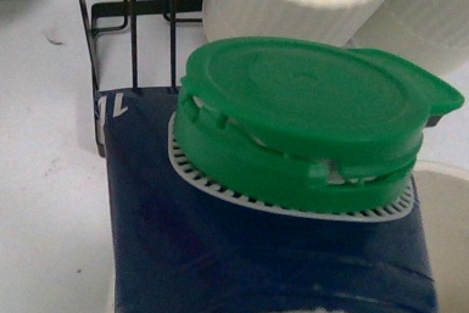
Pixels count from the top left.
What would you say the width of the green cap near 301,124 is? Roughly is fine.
Approximately 4cm.
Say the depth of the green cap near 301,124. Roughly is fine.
About 7cm.
